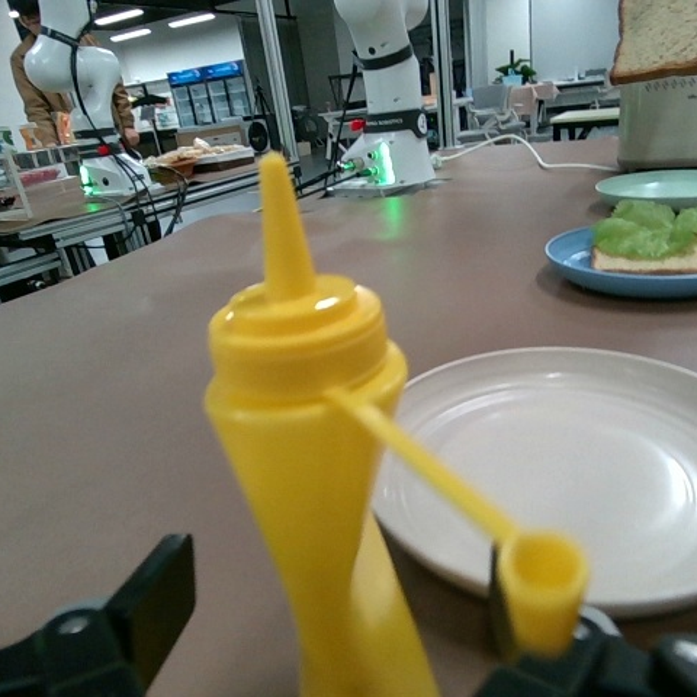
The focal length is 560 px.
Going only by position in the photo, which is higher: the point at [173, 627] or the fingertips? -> the fingertips
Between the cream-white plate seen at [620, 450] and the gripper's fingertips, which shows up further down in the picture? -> the gripper's fingertips
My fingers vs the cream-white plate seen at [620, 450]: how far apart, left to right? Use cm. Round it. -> 13 centimeters to the right
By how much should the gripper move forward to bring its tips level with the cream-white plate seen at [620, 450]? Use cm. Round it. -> 12 centimeters
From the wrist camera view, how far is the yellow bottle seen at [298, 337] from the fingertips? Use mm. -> 90 millimeters
